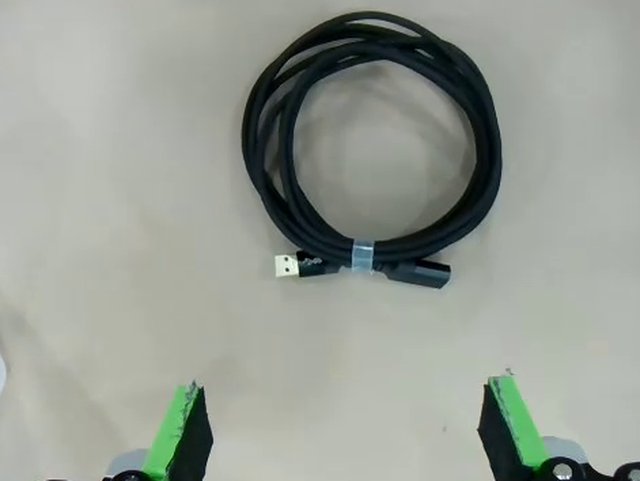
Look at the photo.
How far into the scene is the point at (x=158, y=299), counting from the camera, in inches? Approximately 11.0 inches.
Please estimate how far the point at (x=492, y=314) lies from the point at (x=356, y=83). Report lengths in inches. Roughly 6.0 inches.
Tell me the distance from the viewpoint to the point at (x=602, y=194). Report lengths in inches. It's roughly 10.1 inches from the lens.
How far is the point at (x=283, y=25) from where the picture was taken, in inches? Looks like 10.4 inches.
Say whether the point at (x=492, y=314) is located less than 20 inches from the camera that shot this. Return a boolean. True
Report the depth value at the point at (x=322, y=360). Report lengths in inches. Approximately 10.9 inches.
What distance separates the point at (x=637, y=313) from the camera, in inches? Roughly 10.2 inches.
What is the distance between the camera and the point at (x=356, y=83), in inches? About 10.4 inches.
